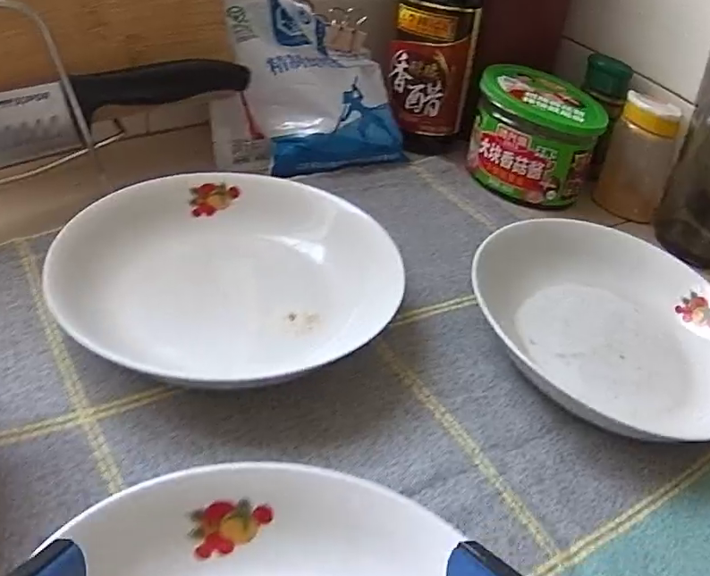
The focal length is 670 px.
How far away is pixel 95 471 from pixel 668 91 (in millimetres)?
520

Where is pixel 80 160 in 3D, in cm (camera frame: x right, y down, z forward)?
(-20.3, -10.2, 46.8)

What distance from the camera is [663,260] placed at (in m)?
0.404

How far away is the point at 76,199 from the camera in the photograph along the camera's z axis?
1.390 ft

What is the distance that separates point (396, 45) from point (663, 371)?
320 millimetres

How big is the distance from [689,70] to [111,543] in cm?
53.5

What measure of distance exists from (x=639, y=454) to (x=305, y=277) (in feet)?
0.665

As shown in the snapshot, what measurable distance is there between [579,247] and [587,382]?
11.1 cm

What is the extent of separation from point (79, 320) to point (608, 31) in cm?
50.5

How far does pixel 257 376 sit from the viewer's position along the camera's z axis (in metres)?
0.267

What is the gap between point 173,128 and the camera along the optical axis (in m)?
0.532

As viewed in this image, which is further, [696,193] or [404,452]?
[696,193]

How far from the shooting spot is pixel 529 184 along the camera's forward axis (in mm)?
490

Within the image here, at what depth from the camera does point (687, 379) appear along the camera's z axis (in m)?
0.352

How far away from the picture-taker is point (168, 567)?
0.692 ft

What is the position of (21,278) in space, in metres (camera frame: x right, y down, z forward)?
(-0.189, -0.010, 0.347)

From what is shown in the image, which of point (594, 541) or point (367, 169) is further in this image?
point (367, 169)

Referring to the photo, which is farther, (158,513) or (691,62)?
(691,62)

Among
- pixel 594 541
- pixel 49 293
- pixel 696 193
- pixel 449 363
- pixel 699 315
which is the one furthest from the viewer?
pixel 696 193

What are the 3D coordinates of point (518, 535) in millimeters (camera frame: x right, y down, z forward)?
(71, 100, 259)

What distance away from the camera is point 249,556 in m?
0.223

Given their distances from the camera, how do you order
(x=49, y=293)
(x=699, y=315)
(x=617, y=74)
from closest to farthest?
(x=49, y=293) → (x=699, y=315) → (x=617, y=74)

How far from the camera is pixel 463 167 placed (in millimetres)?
543
